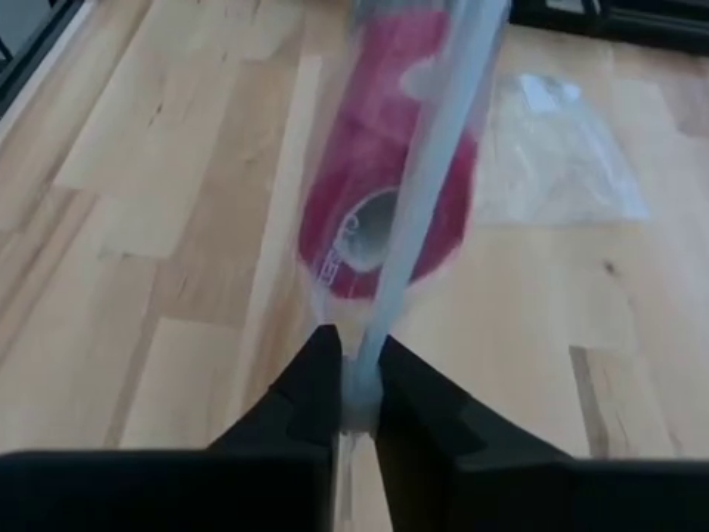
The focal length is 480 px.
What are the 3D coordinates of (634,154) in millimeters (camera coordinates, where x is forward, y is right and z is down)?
(372, 205, -83)

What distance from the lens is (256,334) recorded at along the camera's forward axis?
243 mm

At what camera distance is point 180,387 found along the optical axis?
22.2 cm

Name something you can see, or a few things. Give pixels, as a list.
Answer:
- clear plastic wrapper [427, 178]

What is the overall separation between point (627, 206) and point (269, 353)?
26.3 centimetres

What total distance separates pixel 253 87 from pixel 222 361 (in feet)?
0.672

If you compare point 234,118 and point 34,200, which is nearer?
point 34,200

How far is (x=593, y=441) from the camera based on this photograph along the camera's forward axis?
0.249 meters

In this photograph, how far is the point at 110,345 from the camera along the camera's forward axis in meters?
0.225

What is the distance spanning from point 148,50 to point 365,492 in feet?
1.080

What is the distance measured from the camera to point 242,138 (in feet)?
1.023

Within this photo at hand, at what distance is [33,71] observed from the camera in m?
0.310

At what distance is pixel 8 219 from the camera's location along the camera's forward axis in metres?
0.249

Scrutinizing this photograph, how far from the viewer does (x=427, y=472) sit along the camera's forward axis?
68 mm

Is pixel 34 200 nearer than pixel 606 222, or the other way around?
pixel 34 200

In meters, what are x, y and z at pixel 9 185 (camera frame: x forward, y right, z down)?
(0.261, -0.202, -0.047)

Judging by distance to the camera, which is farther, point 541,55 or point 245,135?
point 541,55

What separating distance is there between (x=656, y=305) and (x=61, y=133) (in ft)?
1.252
